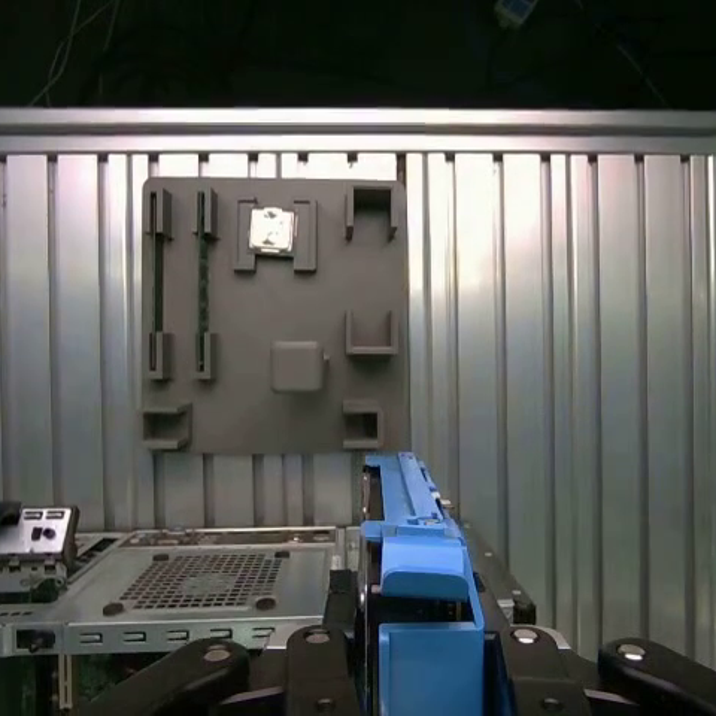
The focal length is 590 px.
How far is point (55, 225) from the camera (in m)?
0.46
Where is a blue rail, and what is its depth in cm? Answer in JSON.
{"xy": [407, 552], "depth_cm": 12.8}
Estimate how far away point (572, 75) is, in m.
1.32
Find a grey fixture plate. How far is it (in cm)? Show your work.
Pixel: (273, 313)
Opposite edges: (274, 179), (274, 452)
Span in pixels = 452 - 179 = 273 px
True span ~ 21.5 cm
Distance from the camera = focal length * true span / span in pixels = 590 * 21.5 / 273 = 46.5 cm
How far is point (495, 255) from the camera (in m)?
0.48
